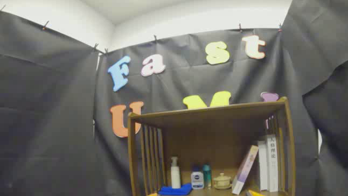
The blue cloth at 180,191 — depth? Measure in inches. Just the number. 31.9
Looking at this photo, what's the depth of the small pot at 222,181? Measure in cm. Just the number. 85.2
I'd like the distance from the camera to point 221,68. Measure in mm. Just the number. 1386
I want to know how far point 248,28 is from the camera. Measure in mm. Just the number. 1459
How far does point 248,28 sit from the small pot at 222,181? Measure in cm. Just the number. 153.5
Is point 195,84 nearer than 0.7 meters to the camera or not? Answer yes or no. no
